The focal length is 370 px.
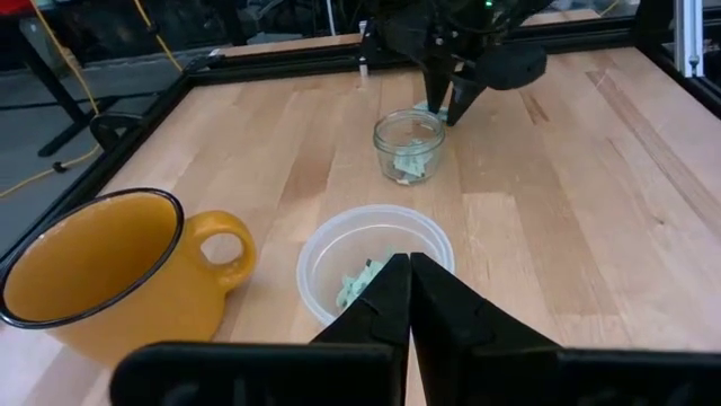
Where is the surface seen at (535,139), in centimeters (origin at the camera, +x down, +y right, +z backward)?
(-7.5, 19.2, -40.5)

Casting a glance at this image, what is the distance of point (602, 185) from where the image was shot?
341 mm

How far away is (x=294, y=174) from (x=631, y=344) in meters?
0.338

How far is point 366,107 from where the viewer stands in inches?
19.98

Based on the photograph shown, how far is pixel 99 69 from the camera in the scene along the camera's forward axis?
3195 mm

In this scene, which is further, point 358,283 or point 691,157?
point 691,157

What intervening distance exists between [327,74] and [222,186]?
0.286m

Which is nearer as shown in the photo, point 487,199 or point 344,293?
point 344,293

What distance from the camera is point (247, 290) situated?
0.309 meters

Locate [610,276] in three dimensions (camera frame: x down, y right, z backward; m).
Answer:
(0.053, 0.187, -0.275)

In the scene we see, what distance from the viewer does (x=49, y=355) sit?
11.24 inches

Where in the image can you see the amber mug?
[96,271]

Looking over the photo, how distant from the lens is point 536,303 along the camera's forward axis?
26.7 centimetres

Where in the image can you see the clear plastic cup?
(376, 254)

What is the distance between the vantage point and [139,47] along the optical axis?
3.012 m

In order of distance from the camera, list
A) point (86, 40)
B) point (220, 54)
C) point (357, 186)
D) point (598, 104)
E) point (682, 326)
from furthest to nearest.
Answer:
point (86, 40), point (220, 54), point (598, 104), point (357, 186), point (682, 326)

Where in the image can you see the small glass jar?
[410,143]

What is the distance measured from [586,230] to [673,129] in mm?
193

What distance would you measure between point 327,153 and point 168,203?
0.215m

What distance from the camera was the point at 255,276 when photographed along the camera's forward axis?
0.318 m
